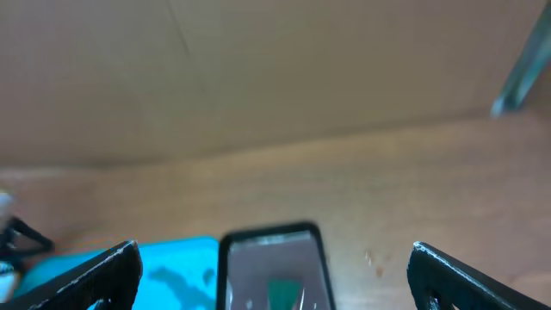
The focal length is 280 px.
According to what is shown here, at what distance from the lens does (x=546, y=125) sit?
0.62 m

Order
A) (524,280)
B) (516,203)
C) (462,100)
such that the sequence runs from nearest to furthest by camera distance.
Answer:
(524,280) → (516,203) → (462,100)

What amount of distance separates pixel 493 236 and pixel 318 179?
1.073ft

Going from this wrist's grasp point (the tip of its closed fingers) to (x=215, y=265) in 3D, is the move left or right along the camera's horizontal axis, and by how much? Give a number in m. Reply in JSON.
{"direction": "left", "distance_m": 0.108}

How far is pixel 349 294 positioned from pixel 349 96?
399 millimetres

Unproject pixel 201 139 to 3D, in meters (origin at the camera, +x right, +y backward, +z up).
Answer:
(-0.182, -0.707, 0.038)

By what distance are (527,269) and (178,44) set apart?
0.69 meters

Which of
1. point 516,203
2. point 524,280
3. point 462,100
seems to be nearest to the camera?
point 524,280

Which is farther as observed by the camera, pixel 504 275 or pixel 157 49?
pixel 157 49

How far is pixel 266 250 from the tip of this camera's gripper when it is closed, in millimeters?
457

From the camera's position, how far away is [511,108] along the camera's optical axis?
663 mm

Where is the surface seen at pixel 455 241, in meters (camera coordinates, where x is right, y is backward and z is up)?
(0.317, -0.482, -0.152)

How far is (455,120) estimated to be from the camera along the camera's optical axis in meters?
0.68

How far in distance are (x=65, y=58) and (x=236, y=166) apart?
1.351ft

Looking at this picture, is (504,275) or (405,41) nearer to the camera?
(504,275)

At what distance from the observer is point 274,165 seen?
2.234ft

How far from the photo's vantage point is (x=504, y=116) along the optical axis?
0.66 metres

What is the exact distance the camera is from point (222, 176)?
2.251 ft

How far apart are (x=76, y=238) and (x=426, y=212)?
753mm

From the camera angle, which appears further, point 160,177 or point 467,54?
point 160,177

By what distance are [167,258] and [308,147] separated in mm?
403

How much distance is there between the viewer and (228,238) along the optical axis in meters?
0.56

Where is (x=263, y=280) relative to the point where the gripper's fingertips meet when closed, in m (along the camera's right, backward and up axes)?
(-0.017, -0.396, -0.188)

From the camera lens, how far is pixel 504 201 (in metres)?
0.52

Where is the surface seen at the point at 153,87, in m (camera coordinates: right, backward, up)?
(-0.251, -0.586, 0.140)

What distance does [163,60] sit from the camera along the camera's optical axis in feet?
1.77

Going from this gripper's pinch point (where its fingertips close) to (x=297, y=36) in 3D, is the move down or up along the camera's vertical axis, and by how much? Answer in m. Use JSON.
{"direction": "up", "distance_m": 0.251}
